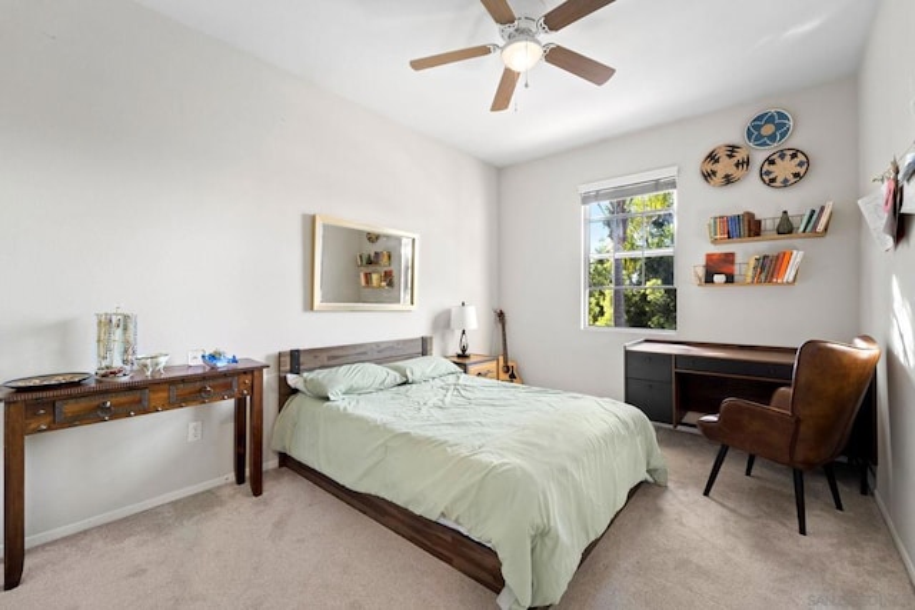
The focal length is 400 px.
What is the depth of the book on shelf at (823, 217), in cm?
294.5
